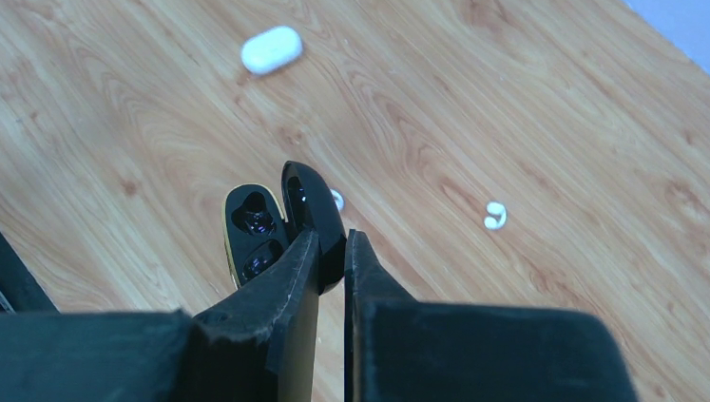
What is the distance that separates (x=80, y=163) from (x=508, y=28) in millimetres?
500

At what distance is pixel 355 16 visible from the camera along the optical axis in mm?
470

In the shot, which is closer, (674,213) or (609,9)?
(674,213)

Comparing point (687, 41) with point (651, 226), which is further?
point (687, 41)

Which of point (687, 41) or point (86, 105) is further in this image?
point (687, 41)

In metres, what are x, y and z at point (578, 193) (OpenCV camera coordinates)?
(0.240, -0.008, 0.443)

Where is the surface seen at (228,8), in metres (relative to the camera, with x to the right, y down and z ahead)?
(-0.146, -0.222, 0.458)

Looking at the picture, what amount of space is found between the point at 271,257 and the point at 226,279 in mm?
265

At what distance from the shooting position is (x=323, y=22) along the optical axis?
18.27 inches

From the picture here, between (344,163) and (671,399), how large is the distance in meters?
0.390

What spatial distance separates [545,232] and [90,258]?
45.3 centimetres

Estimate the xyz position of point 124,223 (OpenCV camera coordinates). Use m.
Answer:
(-0.226, 0.022, 0.391)

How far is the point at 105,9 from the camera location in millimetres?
443

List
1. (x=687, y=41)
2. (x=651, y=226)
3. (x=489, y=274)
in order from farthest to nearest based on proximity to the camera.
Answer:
(x=687, y=41)
(x=651, y=226)
(x=489, y=274)

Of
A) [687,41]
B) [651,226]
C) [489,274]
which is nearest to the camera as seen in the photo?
[489,274]

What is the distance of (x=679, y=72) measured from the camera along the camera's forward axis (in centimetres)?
49.2

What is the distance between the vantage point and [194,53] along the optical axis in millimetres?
440

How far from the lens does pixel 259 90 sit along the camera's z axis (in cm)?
43.7

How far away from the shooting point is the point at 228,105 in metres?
0.430

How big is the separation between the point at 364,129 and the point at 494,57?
0.182 metres

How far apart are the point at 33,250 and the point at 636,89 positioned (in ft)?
2.195

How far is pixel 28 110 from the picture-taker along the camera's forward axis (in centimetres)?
40.7

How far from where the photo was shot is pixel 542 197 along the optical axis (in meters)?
0.438
